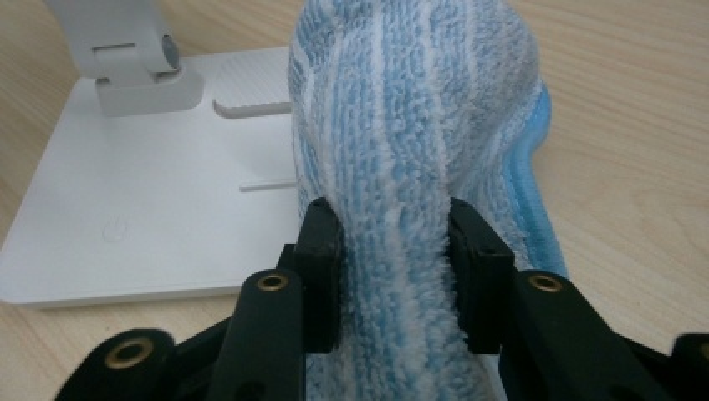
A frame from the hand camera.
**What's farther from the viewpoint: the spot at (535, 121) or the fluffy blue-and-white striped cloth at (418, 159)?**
The spot at (535, 121), it's more distant.

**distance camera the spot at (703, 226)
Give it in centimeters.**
That's 13.7 cm.

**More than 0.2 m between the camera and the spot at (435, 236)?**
no

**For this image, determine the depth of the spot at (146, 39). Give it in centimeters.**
Looks like 15.3 cm.

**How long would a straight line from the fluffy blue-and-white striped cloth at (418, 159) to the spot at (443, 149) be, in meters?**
Around 0.007 m, point to point.

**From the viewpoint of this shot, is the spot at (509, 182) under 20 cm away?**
yes

